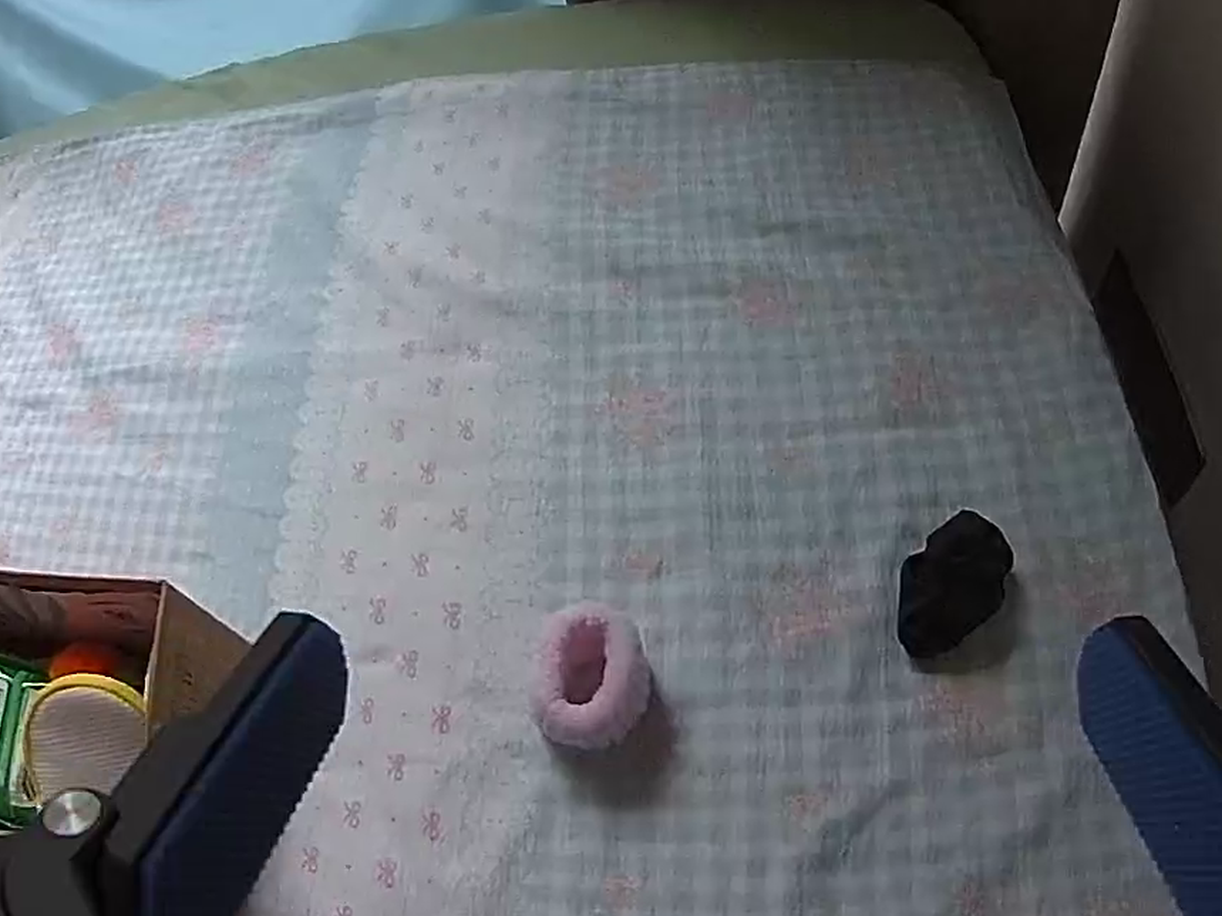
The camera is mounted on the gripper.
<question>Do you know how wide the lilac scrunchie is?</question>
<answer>5.5 cm</answer>
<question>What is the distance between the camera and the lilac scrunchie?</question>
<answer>41.7 cm</answer>
